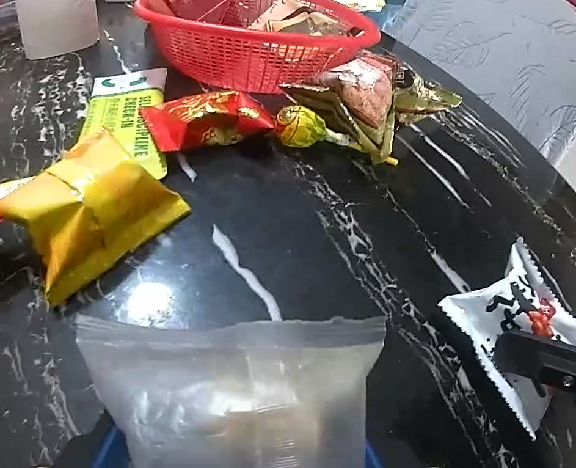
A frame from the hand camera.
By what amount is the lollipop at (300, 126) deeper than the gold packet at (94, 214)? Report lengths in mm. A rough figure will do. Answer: 75
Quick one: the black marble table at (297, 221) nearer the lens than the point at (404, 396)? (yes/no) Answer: No
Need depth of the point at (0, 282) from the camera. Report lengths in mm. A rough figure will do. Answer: 128
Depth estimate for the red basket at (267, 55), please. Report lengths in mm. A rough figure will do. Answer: 208
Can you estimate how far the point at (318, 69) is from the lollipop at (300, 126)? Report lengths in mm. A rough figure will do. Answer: 54
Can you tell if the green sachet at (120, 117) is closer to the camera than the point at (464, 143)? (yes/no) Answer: Yes
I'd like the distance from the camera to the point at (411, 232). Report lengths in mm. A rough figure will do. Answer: 194
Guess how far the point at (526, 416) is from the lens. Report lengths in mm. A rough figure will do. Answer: 130
